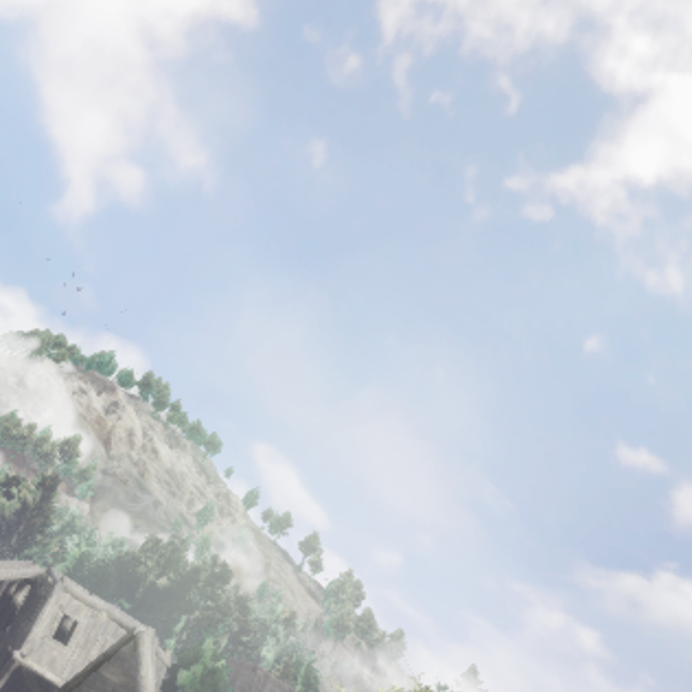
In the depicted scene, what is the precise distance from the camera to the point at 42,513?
67.8 m

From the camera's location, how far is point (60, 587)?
95.8 ft

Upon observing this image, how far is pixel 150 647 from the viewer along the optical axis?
20.2 metres

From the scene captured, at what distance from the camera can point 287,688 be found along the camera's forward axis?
166ft

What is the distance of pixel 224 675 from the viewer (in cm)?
3533

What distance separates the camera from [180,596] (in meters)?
83.8

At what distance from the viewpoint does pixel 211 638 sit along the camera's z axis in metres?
35.7

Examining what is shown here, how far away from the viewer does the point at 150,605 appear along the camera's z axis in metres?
83.8

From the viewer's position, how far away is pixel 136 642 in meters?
20.2
